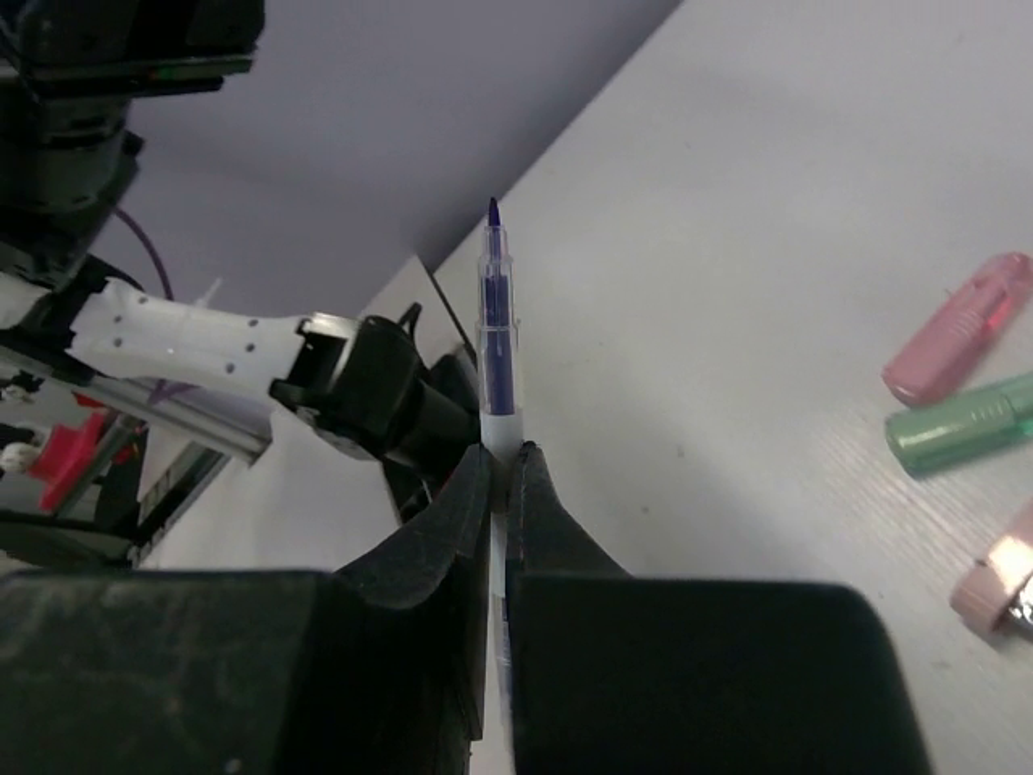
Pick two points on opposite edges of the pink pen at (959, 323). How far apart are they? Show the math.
Real span: about 2.8 cm
Edge pixels: (941, 307), (987, 349)
Span in pixels = sqrt((987 - 941)^2 + (349 - 307)^2) = 62 px
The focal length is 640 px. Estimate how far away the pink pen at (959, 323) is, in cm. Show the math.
Depth = focal length * real span / span in pixels = 640 * 2.8 / 62 = 28.9 cm
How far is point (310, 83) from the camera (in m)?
0.59
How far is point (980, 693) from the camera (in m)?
0.24
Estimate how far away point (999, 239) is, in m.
0.31
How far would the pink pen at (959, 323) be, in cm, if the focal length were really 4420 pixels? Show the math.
Depth = focal length * real span / span in pixels = 4420 * 2.8 / 62 = 199.6 cm
